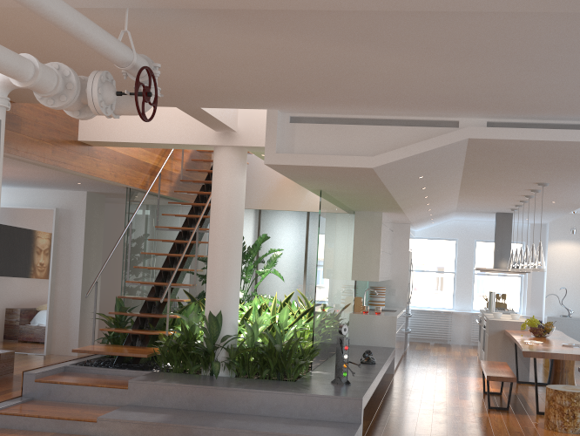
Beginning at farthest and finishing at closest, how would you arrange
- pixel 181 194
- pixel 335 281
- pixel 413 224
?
pixel 413 224 → pixel 181 194 → pixel 335 281

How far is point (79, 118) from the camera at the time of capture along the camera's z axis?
3.96 meters

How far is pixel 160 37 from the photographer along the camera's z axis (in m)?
4.43

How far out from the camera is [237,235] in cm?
753

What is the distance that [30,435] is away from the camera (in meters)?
6.24

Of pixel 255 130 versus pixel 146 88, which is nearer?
pixel 146 88

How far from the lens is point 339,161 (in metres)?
6.15

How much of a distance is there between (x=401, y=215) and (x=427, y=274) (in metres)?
4.73

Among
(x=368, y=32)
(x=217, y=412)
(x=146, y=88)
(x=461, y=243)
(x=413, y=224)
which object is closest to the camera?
(x=146, y=88)

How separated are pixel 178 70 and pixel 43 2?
7.28 ft

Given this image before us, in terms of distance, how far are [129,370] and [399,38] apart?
4669 mm

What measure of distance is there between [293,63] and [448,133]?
1726mm

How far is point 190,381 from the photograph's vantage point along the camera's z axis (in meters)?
6.98

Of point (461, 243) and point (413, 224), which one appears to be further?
point (461, 243)

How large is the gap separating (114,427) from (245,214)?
599 centimetres

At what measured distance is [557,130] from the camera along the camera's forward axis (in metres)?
5.82

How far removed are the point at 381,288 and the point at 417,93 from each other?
745cm

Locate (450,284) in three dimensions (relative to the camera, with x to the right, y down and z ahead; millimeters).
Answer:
(3310, 1371, 15690)

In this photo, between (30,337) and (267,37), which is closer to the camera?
(267,37)

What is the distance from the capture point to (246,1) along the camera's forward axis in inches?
137

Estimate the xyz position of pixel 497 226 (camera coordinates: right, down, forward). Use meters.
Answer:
(3.52, 0.14, 12.91)

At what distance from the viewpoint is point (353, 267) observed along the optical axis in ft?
35.8

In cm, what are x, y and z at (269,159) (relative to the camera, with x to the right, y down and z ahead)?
(-16, -47, 626)
